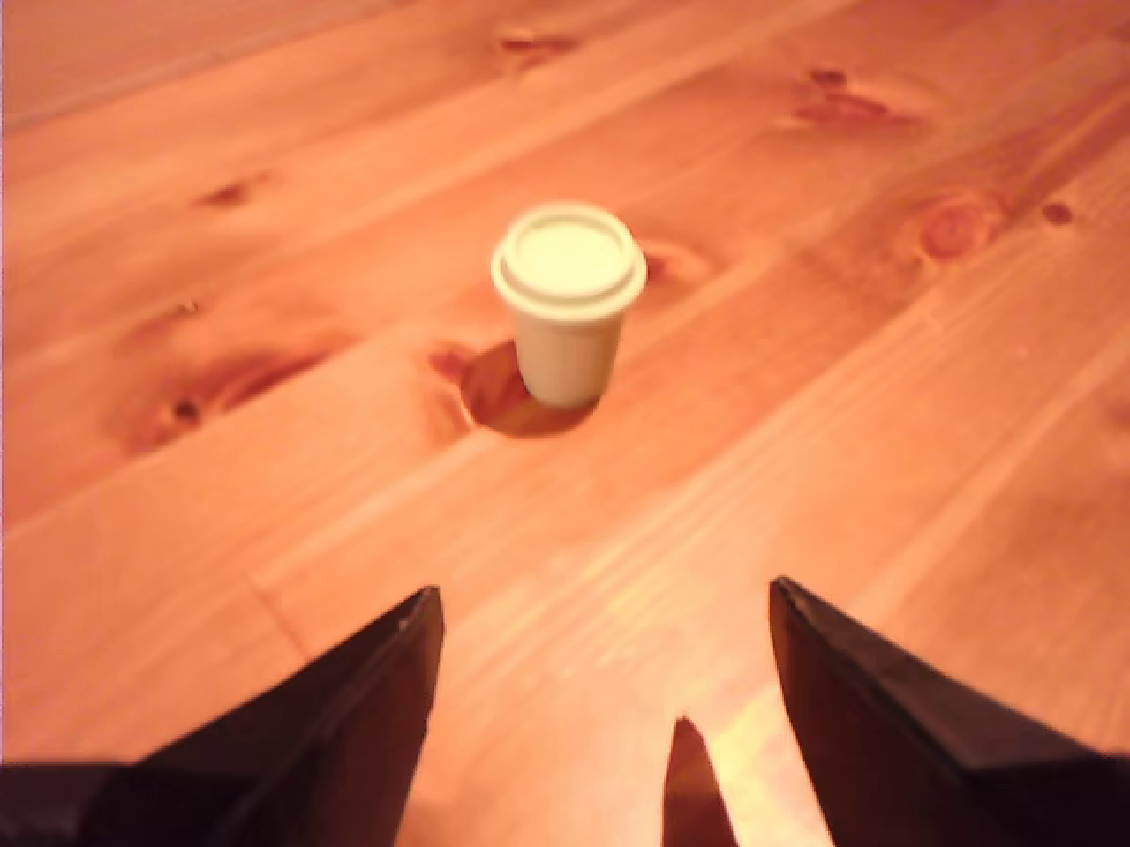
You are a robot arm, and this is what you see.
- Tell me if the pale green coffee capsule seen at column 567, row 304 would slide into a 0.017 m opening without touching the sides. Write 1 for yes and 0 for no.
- 0
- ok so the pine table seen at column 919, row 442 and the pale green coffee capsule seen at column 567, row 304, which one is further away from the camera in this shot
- The pine table.
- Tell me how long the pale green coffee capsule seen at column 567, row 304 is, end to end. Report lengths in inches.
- ~1.9 in.
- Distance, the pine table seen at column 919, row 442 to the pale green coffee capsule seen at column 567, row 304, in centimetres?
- ~9.9 cm.
